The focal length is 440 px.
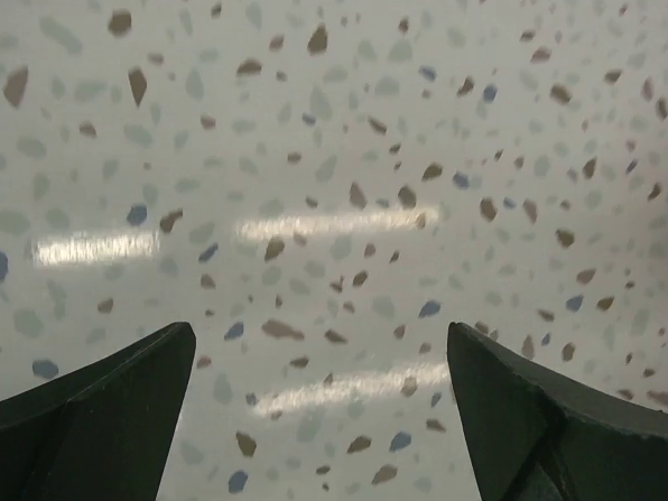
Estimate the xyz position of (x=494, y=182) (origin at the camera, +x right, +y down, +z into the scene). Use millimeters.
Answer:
(134, -57, 360)

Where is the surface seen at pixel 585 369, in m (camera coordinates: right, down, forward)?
(0.215, 0.102, 0.364)

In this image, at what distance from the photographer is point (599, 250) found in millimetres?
377

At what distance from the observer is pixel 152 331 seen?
0.29 m

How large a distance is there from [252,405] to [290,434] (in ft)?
0.11

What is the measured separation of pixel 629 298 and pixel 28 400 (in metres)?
0.44

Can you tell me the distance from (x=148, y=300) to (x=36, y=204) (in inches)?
3.72

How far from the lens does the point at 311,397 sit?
1.029ft

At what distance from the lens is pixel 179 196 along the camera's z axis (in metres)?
0.31

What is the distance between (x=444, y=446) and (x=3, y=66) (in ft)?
1.34

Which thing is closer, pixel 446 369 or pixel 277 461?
pixel 277 461

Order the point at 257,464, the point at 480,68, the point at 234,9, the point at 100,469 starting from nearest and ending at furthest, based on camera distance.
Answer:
1. the point at 100,469
2. the point at 257,464
3. the point at 234,9
4. the point at 480,68

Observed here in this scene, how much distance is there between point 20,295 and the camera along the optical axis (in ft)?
0.92

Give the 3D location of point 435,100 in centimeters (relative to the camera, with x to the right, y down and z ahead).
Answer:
(8.2, -12.2, 35.5)

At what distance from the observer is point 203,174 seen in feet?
1.02

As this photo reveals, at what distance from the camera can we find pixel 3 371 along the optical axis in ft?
0.90

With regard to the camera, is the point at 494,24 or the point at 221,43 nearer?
the point at 221,43

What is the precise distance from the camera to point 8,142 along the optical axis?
28.7cm

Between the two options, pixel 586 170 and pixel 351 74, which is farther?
pixel 586 170

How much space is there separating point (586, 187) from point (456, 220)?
0.432ft

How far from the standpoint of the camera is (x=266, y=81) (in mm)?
327

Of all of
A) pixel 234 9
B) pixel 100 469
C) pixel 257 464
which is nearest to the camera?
pixel 100 469

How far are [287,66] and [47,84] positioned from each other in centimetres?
16.3
